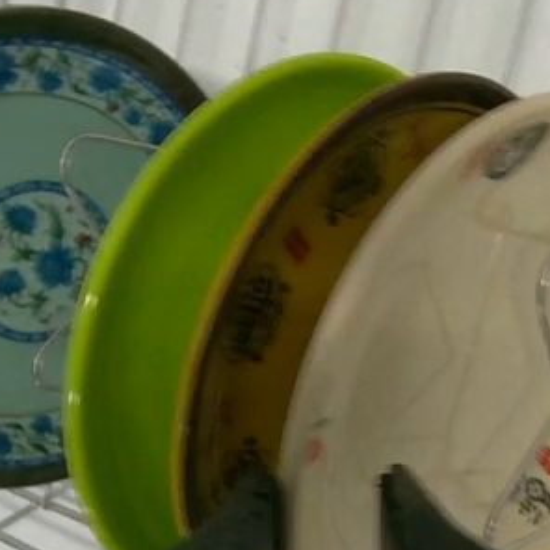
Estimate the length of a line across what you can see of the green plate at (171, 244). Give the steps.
Actual span ≈ 10.7 cm
Edges: (85, 506), (300, 57)
Apparent span = √((300 - 85)² + (506 - 57)²) = 498 px
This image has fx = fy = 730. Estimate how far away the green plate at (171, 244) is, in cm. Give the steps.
Depth = focal length × actual span / apparent span = 730 × 10.7 / 498 = 15.7 cm
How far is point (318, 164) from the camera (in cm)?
14.5
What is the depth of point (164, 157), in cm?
14.2
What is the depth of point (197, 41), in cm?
28.5
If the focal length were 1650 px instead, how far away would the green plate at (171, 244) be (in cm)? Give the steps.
Depth = focal length × actual span / apparent span = 1650 × 10.7 / 498 = 35.5 cm
